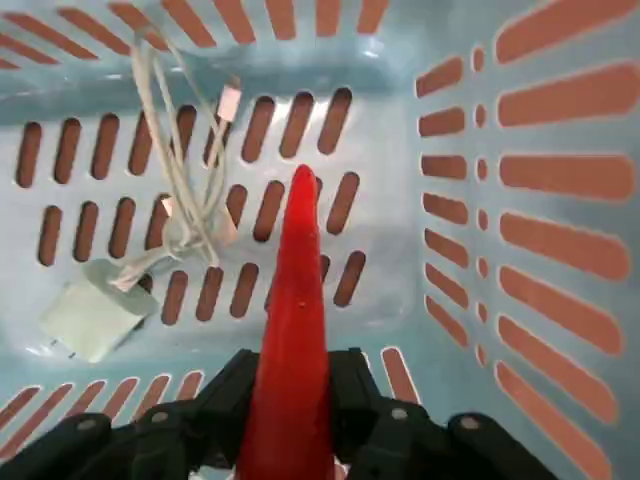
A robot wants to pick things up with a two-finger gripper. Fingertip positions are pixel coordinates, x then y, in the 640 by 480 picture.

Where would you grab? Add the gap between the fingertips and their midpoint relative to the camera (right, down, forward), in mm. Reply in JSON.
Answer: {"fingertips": [[111, 237], [189, 286]], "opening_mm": 52, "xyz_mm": [-101, 11, 227]}

